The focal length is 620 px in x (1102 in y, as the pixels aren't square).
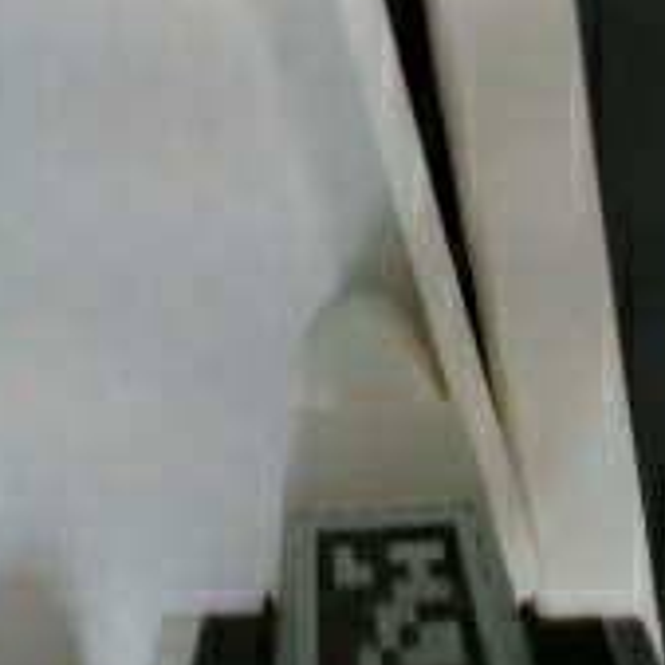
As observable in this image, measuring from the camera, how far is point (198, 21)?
127 mm

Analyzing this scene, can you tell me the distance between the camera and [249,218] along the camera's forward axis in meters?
0.134

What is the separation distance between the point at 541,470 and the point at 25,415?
11.2cm

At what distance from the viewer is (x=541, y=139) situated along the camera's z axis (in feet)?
0.353

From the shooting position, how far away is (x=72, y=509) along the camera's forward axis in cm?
14.7

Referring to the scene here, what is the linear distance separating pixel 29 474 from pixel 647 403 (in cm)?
14.5

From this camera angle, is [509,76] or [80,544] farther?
[80,544]

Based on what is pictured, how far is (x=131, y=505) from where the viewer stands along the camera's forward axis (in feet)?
0.481

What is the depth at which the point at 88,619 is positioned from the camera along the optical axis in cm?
15.2

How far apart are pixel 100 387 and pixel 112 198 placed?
0.081 ft

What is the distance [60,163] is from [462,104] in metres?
0.083

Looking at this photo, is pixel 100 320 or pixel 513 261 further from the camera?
pixel 100 320

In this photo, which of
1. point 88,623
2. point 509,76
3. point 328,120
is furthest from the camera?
point 88,623

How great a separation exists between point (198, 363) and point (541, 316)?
74 millimetres

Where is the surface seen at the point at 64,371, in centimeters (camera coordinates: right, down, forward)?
(-5.9, 0.5, 14.1)

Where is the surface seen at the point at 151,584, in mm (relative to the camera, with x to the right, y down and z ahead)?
(-43, 34, 150)

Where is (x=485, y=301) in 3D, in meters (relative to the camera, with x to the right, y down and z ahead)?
(0.029, -0.003, 0.114)

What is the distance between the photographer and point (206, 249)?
13.6 centimetres

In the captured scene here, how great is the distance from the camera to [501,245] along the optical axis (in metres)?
0.111

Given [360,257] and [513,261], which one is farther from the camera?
[360,257]

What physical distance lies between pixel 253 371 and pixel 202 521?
0.96 inches

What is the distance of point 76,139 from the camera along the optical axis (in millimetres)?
131

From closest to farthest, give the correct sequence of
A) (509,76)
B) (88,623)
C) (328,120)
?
(509,76) < (328,120) < (88,623)
